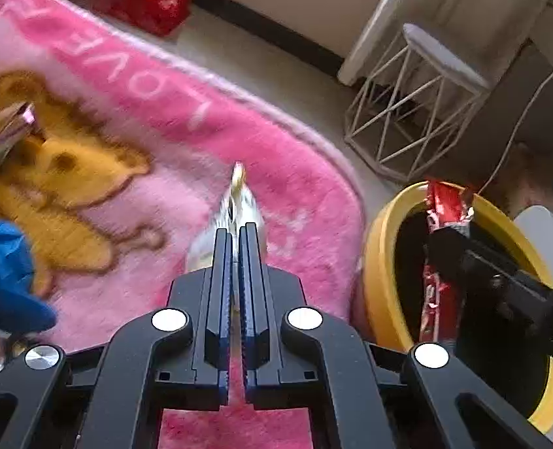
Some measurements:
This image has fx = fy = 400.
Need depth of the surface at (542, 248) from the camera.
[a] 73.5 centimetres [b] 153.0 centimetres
[a] 73.5 centimetres
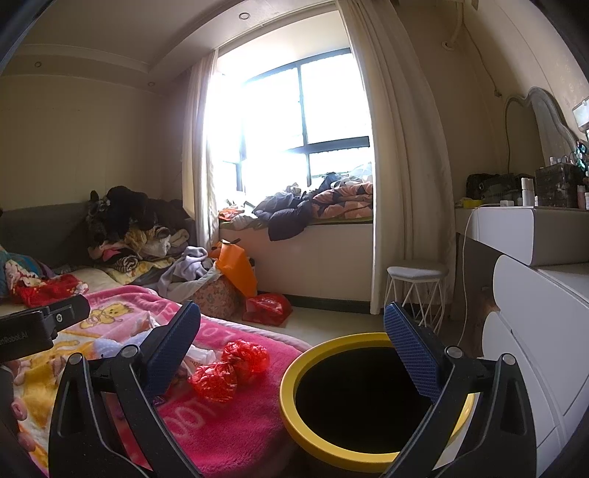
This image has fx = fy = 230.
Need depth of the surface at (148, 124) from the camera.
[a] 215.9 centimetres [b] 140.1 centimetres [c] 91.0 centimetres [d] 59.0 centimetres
[a] 215.9 centimetres
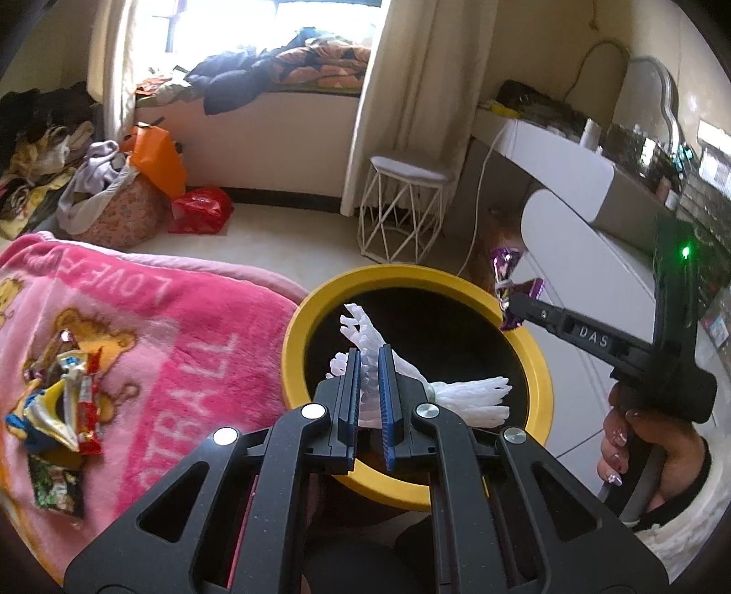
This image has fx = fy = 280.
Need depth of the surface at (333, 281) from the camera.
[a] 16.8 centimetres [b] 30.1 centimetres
[b] 30.1 centimetres
